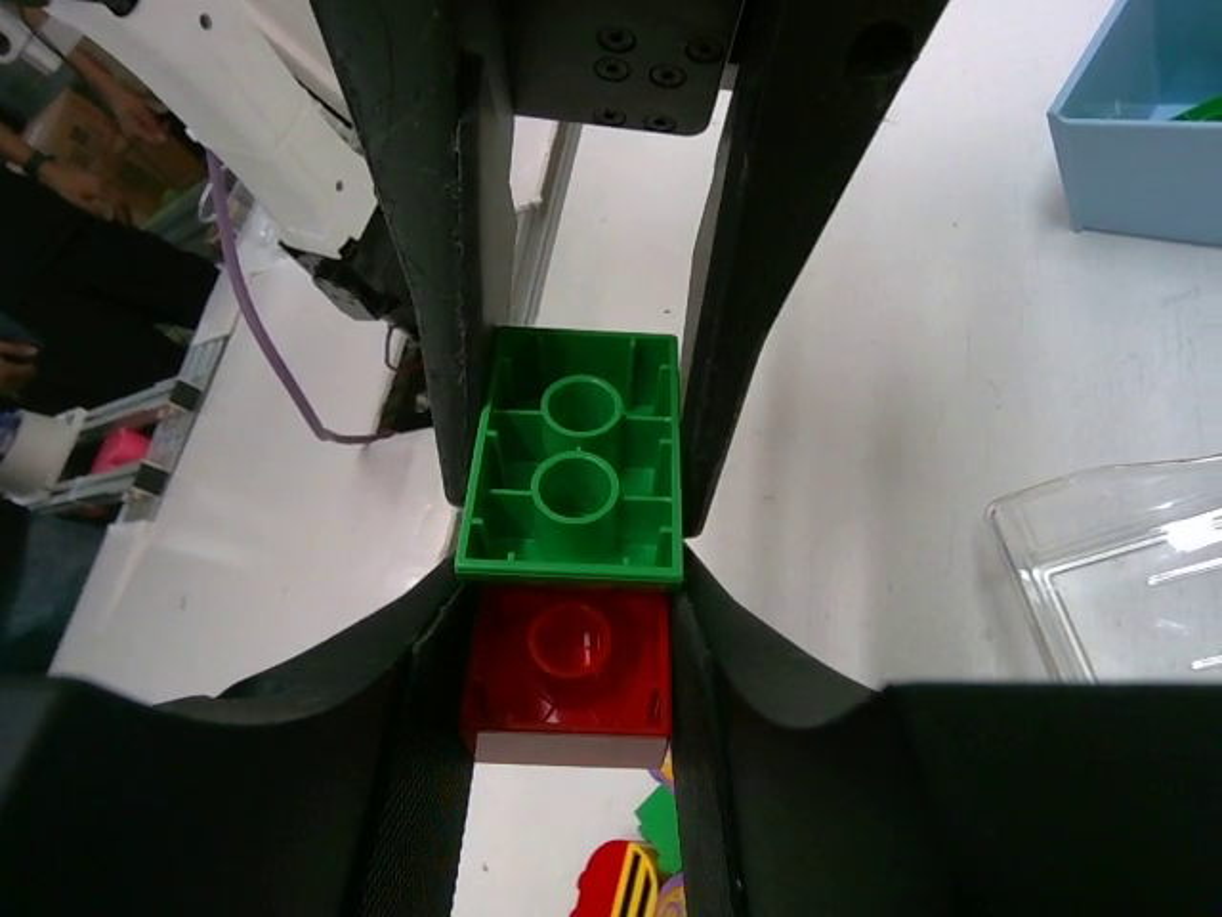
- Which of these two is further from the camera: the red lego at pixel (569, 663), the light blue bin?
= light blue bin
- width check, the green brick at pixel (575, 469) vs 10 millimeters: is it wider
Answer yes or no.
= yes
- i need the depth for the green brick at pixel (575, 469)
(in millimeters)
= 116
